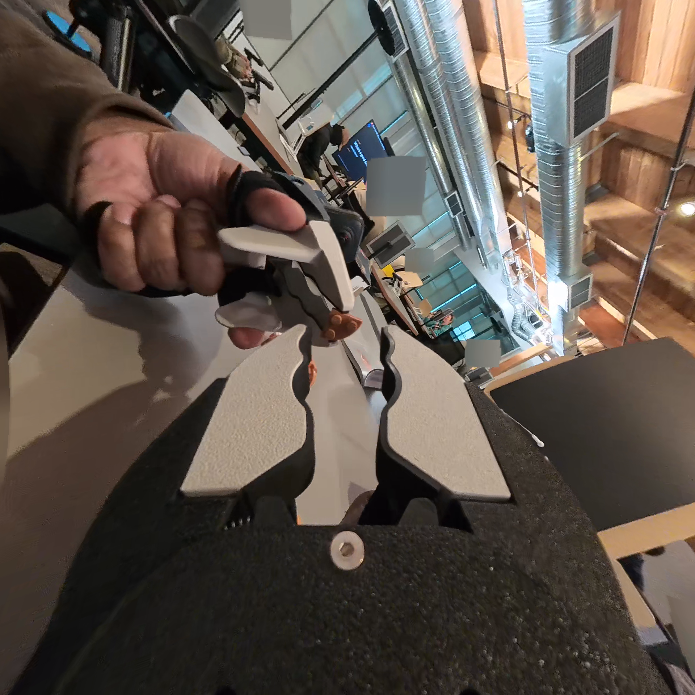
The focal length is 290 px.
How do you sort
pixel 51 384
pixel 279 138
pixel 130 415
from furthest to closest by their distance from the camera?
pixel 279 138 > pixel 130 415 > pixel 51 384

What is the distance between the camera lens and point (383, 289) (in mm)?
2640

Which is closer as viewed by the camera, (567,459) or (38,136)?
(38,136)

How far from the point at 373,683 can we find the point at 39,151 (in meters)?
0.25

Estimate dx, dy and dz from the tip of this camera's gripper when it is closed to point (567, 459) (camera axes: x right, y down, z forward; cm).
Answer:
(41.1, 21.7, 39.8)

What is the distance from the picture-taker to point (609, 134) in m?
2.73

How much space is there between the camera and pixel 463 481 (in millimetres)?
65

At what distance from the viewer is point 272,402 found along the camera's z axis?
0.277 feet

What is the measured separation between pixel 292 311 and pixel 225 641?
15.1cm

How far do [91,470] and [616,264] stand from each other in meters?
5.74

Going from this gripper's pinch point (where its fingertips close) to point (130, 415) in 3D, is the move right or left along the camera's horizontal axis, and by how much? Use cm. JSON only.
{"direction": "left", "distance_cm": 11.7}

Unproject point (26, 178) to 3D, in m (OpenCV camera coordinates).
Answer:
(-0.177, -0.093, 0.161)

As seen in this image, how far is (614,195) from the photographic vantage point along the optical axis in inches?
134.92

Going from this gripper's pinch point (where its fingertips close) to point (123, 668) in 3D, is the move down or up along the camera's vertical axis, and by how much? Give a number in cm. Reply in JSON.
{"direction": "down", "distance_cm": 5.0}

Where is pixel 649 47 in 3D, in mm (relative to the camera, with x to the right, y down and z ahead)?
(2363, -2343, 2281)

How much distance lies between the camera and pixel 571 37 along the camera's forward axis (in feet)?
6.49

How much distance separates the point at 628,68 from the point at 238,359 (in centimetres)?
414.2

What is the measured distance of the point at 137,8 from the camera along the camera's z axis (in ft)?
1.20

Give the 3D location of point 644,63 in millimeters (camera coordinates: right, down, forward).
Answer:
(2419, -2313, 2372)

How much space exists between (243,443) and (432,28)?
556.2cm

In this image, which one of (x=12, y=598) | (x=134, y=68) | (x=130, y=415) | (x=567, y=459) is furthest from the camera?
(x=134, y=68)

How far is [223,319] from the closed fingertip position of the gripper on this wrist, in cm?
7.1

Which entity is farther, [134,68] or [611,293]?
[611,293]

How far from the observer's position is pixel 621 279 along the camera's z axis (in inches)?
161.07

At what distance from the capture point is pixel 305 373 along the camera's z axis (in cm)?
10.5

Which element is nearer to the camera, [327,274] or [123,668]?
[123,668]

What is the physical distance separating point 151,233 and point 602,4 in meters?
4.15
